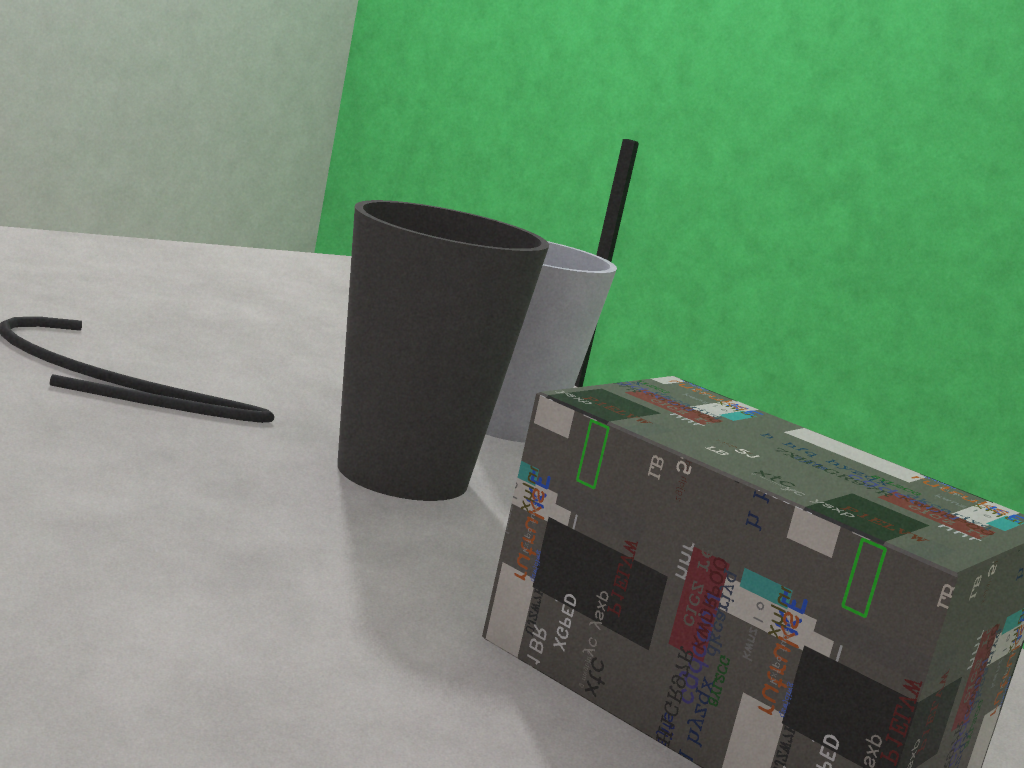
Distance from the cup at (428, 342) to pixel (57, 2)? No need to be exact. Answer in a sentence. Pixel (57, 2) and the cup at (428, 342) sit about 307 cm from each other.
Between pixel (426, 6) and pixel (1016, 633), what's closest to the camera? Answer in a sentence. In the comparison between pixel (426, 6) and pixel (1016, 633), the closer to the camera is pixel (1016, 633).
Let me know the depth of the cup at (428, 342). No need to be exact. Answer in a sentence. The picture puts the cup at (428, 342) at a depth of 50 cm.
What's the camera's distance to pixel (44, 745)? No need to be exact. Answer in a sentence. The distance between the lens and pixel (44, 745) is 32 cm.
